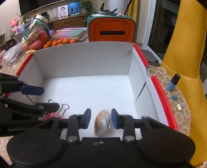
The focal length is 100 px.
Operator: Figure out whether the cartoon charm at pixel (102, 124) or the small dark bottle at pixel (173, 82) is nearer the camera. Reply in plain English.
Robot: It looks like the cartoon charm is nearer.
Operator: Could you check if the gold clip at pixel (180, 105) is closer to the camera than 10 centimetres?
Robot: no
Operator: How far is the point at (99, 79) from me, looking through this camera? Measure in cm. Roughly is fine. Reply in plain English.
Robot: It's roughly 27 centimetres from the lens.
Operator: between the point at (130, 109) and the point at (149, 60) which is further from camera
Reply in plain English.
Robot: The point at (149, 60), by depth.
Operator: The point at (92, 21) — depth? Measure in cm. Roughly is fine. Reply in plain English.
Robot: About 27 centimetres from the camera.
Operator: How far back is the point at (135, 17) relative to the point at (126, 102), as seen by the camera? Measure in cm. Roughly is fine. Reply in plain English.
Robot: The point at (135, 17) sits 82 centimetres further back.
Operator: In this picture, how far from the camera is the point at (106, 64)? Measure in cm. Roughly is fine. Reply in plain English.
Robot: Maybe 25 centimetres.
